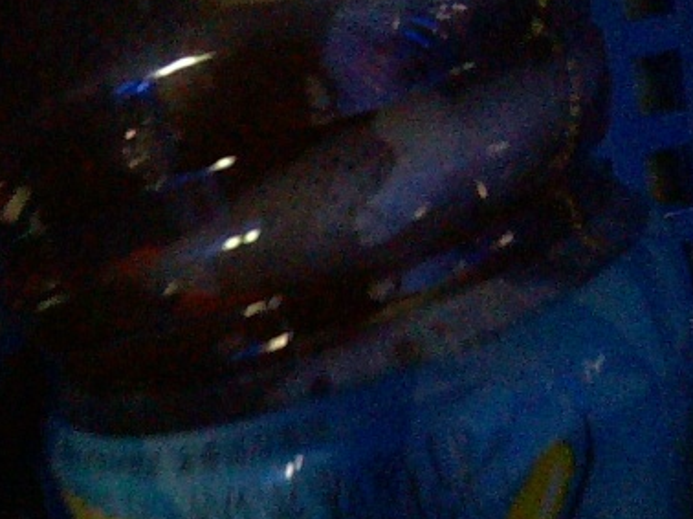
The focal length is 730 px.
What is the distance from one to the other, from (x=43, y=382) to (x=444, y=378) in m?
0.06

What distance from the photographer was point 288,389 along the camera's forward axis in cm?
6.6

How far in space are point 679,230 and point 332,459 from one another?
80mm

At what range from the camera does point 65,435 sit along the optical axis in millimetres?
75

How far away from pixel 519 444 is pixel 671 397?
0.064 feet

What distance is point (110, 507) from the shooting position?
0.07m

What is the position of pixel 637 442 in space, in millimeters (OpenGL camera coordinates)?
(26, -17, -70)

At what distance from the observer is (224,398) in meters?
0.07

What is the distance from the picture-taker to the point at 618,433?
6.9 centimetres

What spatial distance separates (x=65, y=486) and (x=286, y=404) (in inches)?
1.10

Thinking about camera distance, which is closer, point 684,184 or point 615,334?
point 615,334

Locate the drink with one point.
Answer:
[312, 224]

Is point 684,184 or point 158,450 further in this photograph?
point 684,184

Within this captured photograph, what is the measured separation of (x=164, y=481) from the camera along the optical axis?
67 millimetres

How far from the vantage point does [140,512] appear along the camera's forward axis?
0.07 m

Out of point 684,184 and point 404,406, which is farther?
point 684,184

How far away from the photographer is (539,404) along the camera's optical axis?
0.212ft

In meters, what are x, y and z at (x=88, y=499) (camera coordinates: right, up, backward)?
(-0.026, -0.024, -0.071)
